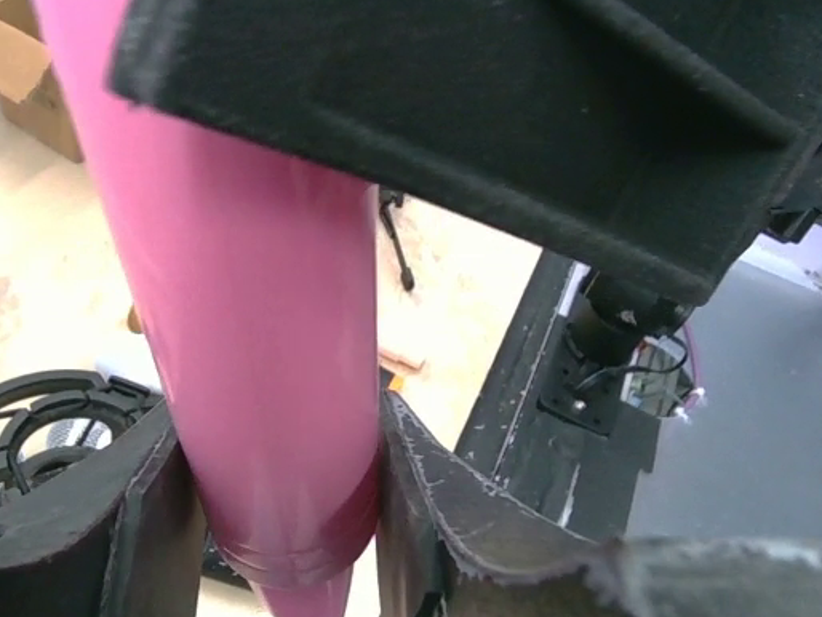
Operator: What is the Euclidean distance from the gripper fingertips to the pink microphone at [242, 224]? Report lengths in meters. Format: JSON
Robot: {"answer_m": 0.084}
